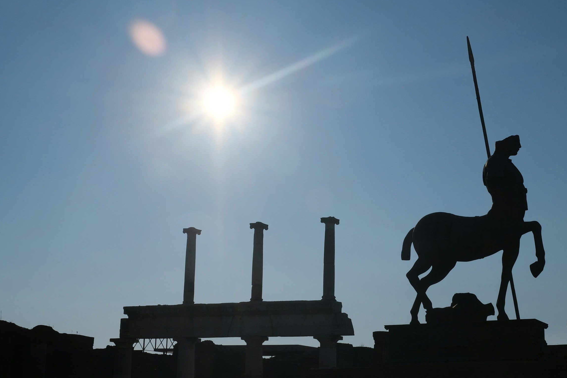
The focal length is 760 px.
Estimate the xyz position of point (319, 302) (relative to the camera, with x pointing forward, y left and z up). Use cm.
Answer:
(2856, -134, -430)

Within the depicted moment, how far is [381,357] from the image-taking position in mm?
25451

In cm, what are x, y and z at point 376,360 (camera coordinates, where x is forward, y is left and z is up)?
(2792, -345, -643)

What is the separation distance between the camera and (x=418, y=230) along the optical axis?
30.3 ft

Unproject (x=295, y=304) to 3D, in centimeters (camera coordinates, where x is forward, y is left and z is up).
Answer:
(2888, -44, -442)

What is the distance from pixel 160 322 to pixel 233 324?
3.24m

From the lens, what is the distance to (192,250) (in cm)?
3287

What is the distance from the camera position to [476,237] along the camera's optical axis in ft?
28.7

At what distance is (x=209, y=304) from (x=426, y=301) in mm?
22512

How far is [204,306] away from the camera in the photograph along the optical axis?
3061 cm

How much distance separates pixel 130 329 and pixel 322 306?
8.56 m

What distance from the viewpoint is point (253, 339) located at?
1157 inches

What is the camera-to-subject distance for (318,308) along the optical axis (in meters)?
28.6

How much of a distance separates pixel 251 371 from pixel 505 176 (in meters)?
22.2

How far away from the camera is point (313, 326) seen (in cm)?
2845

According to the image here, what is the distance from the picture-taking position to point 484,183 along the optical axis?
898 centimetres
